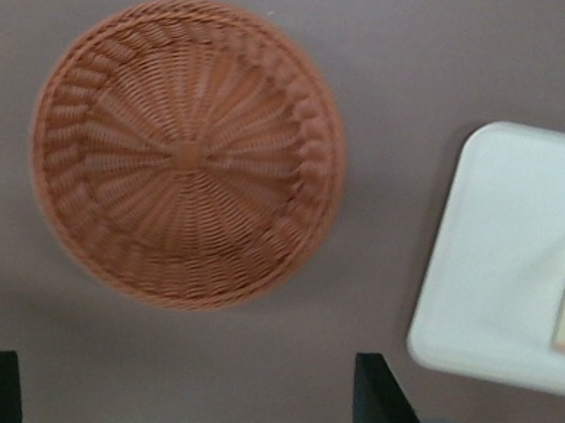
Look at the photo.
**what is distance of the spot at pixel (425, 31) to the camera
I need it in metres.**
0.543 metres from the camera.

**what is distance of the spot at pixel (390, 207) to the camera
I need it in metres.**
0.590 metres from the camera.

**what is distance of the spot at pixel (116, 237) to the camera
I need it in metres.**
0.574 metres from the camera.

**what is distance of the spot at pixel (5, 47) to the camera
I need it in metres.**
0.537 metres from the camera.

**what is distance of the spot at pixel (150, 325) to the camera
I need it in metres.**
0.622 metres from the camera.

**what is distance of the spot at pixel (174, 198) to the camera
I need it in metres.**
0.567 metres from the camera.

